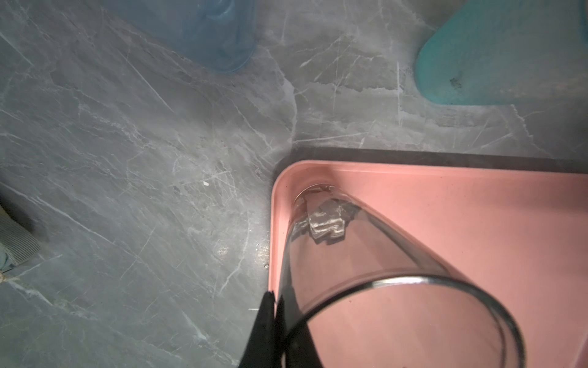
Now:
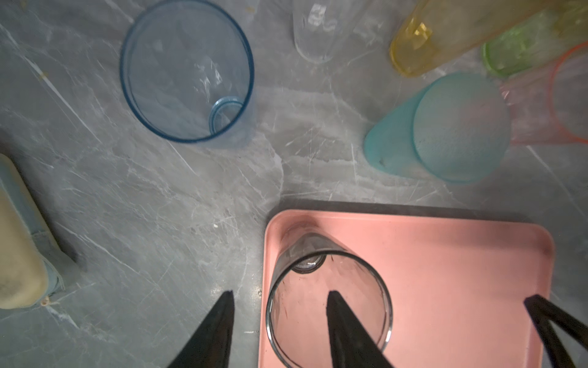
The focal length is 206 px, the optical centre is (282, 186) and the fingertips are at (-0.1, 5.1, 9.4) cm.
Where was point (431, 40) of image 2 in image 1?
out of view
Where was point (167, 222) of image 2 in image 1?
[142, 179]
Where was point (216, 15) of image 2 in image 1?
out of view
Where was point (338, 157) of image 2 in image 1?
[376, 84]
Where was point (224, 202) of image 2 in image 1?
[215, 151]
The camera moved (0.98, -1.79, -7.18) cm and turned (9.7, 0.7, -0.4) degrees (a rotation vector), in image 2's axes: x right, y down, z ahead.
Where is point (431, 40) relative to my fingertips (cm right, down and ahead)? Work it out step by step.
In image 1: out of view, so can't triangulate
Estimated depth ≈ 20.3 cm
Right of the camera ≈ 14.8 cm
Down from the camera ≈ -13.4 cm
From the fingertips = (right, down, depth) - fingertips = (14.8, -13.4, 20.3) - (-0.1, 5.1, 9.4) = (14.9, -18.5, 10.9) cm
Between the fingers? no
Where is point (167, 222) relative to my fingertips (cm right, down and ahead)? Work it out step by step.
In image 1: (142, 179)
Lens distortion: small
With the camera's turn undone = (142, 179) rotated by (-9.7, -0.7, 0.4) degrees = (137, 213)
Disparity in x = 137 - 167 = -30 px
Pixels from centre = 137 - 282 = -145 px
Depth = (focal length × move right - pixels from centre × move ahead) / disparity = (206 × 0.98 - (-145) × (-7.18)) / (-30) = (201.88 - 1041.1) / (-30) = -839.22 / (-30) = 28.0 cm
Right of the camera ≈ -15.5 cm
Down from the camera ≈ 4.6 cm
From the fingertips = (right, down, depth) - fingertips = (-15.5, 4.6, 28.0) - (-0.1, 5.1, 9.4) = (-15.4, -0.5, 18.6) cm
Between the fingers? no
